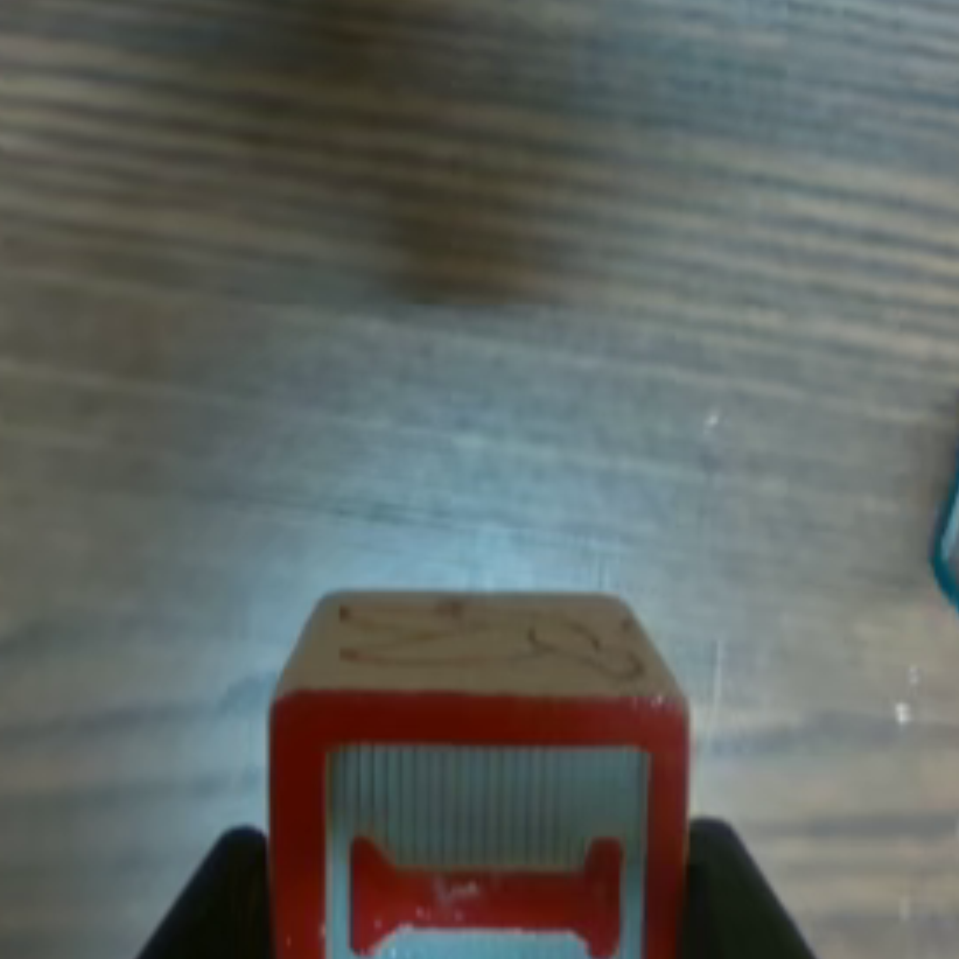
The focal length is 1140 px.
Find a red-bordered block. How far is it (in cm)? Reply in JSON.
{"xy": [477, 712], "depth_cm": 8.2}
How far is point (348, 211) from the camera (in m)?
0.142
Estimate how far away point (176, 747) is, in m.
0.179
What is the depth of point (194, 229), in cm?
14.3
